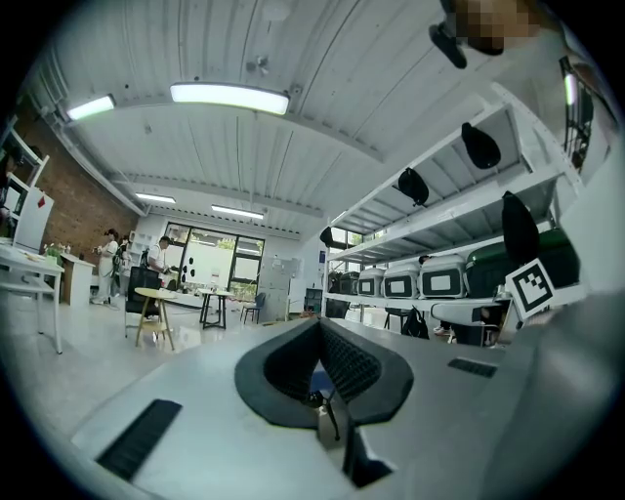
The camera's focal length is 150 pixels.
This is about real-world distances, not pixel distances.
Input: Based on this photo, what's the distance between the spot at (200, 340) and the spot at (261, 287)?
Output: 2.19 m
Input: How far are the spot at (298, 163) and the spot at (198, 340) from each other?
Output: 3.27 m
Input: Estimate depth: the spot at (261, 287).
Output: 3.91 m
Input: How far do you reckon the spot at (355, 157) is from the spot at (328, 314)?
Output: 2.45 m
Input: How far from the camera would you say the spot at (298, 163) is?
Output: 2.12 m
Input: How far into the scene is the spot at (355, 157), counting from the camera?
Output: 1.91 m
